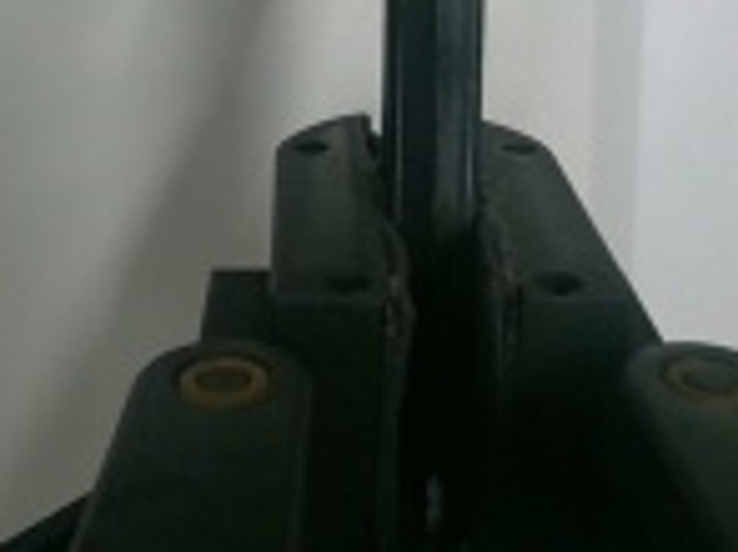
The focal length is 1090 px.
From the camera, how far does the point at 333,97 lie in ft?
0.570

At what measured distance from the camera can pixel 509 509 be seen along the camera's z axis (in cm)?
8.2

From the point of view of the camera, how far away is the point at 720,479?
2.60 inches

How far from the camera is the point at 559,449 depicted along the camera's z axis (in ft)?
0.268

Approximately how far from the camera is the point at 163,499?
63 mm

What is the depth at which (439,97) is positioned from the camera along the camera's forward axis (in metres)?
0.088

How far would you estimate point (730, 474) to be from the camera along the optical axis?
66mm

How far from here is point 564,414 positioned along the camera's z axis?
8.1 centimetres

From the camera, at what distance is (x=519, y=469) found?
82mm
